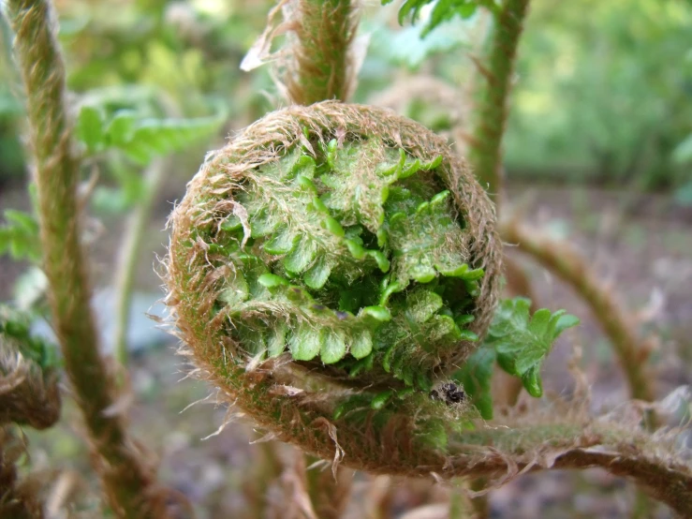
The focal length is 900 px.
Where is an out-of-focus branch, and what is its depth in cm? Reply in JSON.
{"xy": [594, 298], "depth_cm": 19.0}
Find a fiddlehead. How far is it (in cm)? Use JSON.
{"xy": [336, 257], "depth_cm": 10.2}
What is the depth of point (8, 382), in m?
0.121
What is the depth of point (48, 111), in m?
0.129
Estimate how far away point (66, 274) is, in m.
0.133
